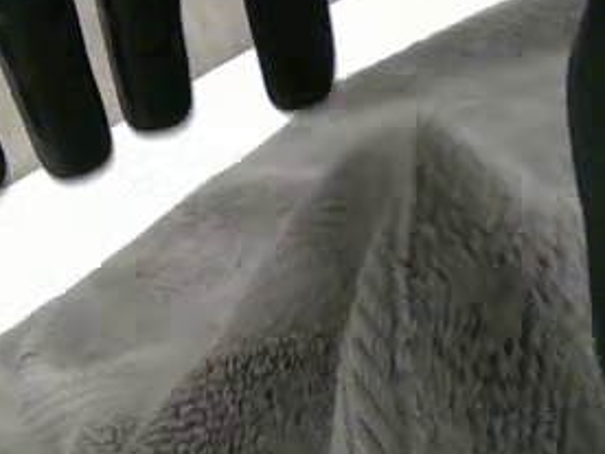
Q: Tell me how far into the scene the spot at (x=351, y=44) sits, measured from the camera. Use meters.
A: About 0.635 meters.
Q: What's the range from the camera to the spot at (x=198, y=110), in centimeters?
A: About 62.9 centimeters.
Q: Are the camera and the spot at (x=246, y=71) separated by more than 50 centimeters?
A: Yes.
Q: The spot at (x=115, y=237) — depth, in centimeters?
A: About 50.6 centimeters.
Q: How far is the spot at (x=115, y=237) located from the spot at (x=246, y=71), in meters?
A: About 0.211 meters.
